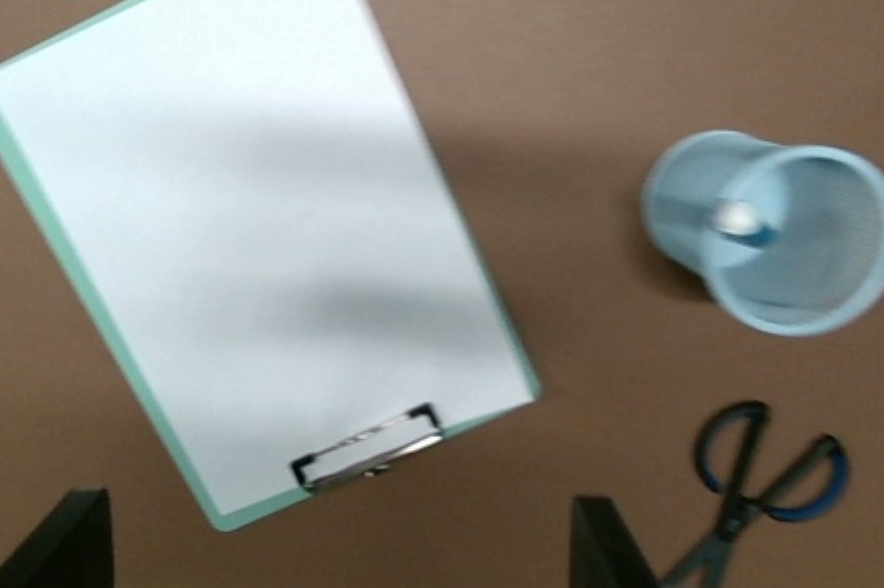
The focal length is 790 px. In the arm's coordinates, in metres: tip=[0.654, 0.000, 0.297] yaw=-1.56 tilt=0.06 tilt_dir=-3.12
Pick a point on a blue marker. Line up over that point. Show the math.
Blue marker: at (741, 223)
Where the gripper would land: (375, 246)
Error right in the image ~ 0.158 m
Error up in the image ~ 0.031 m
Image right, in the arm's axes = (cos(yaw), sin(yaw)) = (cos(-1.56), sin(-1.56)) = (0.011, -1.000)
Image up, in the arm's axes = (-sin(yaw), cos(yaw)) = (1.000, 0.011)
Move = error right * image right + error up * image up = 0.158 * (0.011, -1.000) + 0.031 * (1.000, 0.011) = (0.033, -0.158) m
Goal = tip + move = (0.654, 0.000) + (0.033, -0.158) = (0.687, -0.158) m
Length of the move = sqrt(0.033**2 + (-0.158)**2) = 0.161 m
Lined up already (within 0.02 m)? 0.161 >= 0.02, so no
